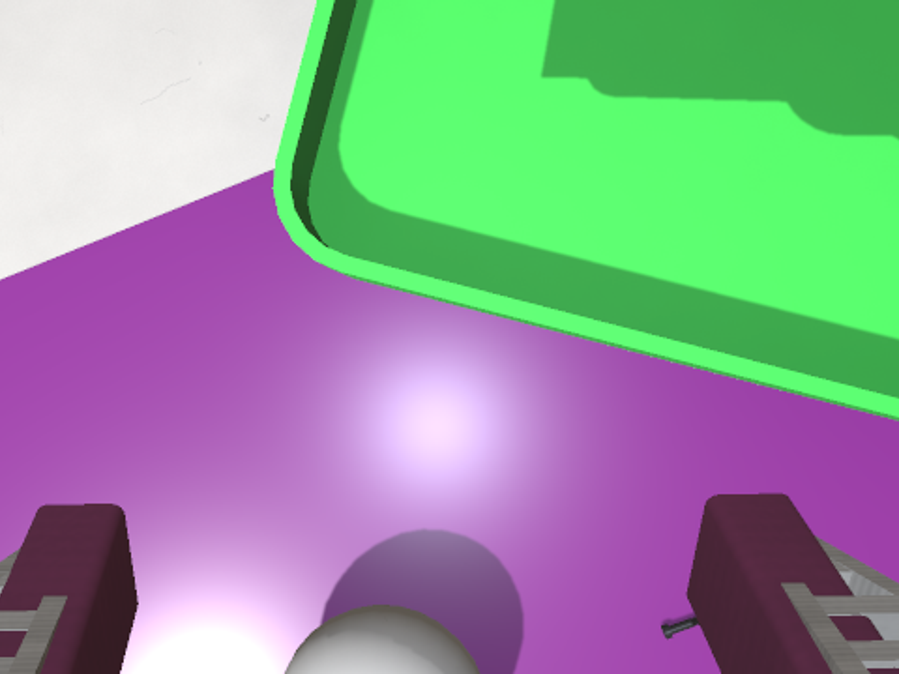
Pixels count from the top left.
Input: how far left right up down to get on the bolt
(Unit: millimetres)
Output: right 102 millimetres, then down 167 millimetres
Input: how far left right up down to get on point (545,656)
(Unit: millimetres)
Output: right 59 millimetres, then down 182 millimetres
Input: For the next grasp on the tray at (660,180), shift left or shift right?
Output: right
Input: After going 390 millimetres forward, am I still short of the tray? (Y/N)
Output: N
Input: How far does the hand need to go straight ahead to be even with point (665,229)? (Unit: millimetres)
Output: 217 millimetres
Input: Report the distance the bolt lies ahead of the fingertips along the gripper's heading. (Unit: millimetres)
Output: 154 millimetres
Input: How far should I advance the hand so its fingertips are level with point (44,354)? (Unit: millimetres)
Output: 223 millimetres
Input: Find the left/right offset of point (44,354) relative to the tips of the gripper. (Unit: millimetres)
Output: left 116 millimetres
